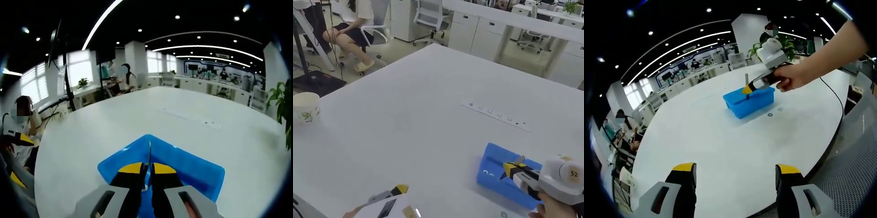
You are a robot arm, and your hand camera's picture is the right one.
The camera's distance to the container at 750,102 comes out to 298 millimetres.
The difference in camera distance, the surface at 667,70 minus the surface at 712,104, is 3451 millimetres.
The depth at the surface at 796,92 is 368 millimetres.
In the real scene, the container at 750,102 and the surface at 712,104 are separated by 225 millimetres, point to point.
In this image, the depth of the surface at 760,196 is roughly 127 millimetres.
